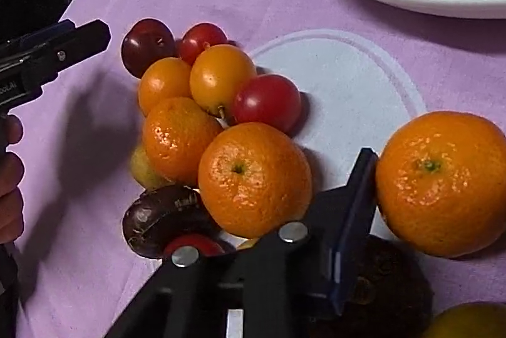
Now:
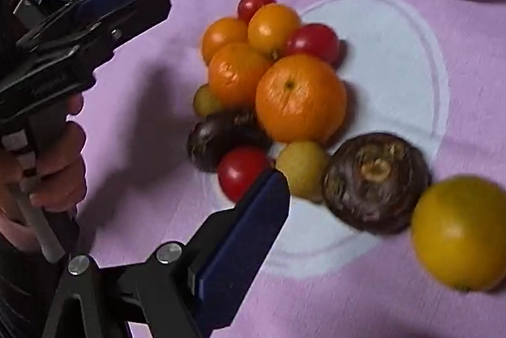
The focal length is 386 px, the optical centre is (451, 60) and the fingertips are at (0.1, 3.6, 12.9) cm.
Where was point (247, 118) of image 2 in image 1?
[191, 200]
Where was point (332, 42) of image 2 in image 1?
[292, 99]
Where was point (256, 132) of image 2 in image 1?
[203, 214]
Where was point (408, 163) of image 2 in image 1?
[398, 277]
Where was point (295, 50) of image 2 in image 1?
[246, 112]
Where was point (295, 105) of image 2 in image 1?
[247, 194]
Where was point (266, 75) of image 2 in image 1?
[210, 149]
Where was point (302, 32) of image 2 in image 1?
[254, 86]
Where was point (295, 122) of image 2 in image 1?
[248, 216]
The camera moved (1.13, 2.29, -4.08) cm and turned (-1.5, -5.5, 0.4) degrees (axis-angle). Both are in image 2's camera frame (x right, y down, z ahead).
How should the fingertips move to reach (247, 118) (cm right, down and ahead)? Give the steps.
Same point in image 1: (191, 200)
Lens distortion: too large to triangulate
Estimated depth ≈ 16.9 cm
Right of the camera ≈ -10.0 cm
Down from the camera ≈ 2.8 cm
Offset = (right, down, depth) - fingertips = (-10.0, 2.8, 16.9) - (0.1, 3.6, 12.9) = (-10.1, -0.8, 4.0) cm
Between the fingers? no
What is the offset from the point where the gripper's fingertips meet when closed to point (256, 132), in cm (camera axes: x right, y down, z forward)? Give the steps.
Same point in image 1: (203, 214)
Lens distortion: too large to triangulate
Estimated depth ≈ 17.0 cm
Right of the camera ≈ -9.6 cm
Down from the camera ≈ 3.5 cm
Offset = (right, down, depth) - fingertips = (-9.6, 3.5, 17.0) - (0.1, 3.6, 12.9) = (-9.7, -0.1, 4.1) cm
Between the fingers? no
